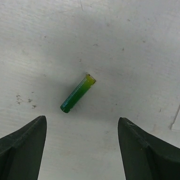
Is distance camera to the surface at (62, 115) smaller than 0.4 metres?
Yes.
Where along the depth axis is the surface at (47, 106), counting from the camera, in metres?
0.188 metres.
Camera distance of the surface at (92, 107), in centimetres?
19.2 centimetres.
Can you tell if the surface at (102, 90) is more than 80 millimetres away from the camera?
Yes.
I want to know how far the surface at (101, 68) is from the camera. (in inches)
7.0 inches.
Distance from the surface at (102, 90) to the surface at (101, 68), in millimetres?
22 millimetres.
